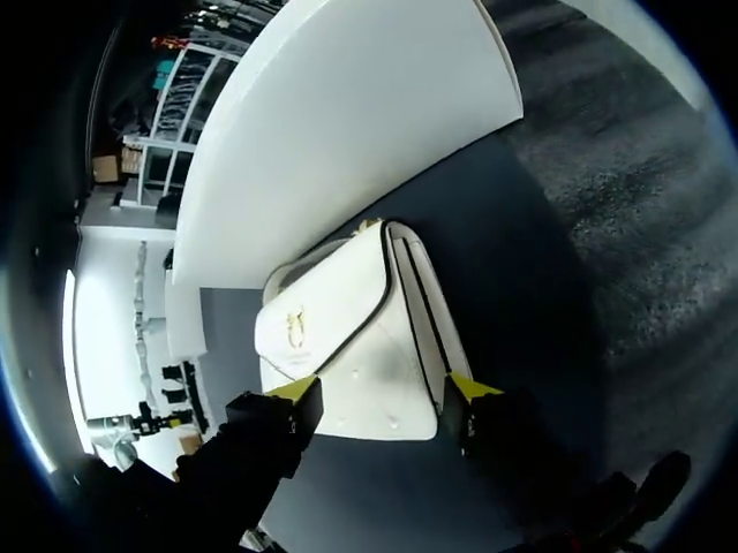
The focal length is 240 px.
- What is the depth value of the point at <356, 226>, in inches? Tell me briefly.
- Along the camera's viewing axis, the point at <356, 226> is 8.9 inches out.
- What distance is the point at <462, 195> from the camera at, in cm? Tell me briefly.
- The distance between the lens and the point at <462, 195> is 16.2 centimetres.
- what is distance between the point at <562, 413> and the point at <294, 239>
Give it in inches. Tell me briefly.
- From the point at <562, 413> to the point at <294, 239> it is 11.0 inches.
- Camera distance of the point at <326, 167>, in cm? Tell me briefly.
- The distance between the lens and the point at <326, 167> is 15.4 centimetres.
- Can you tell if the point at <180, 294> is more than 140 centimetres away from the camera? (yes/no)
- no
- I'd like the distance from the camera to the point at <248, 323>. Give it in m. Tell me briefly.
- The point at <248, 323> sits 0.393 metres from the camera.
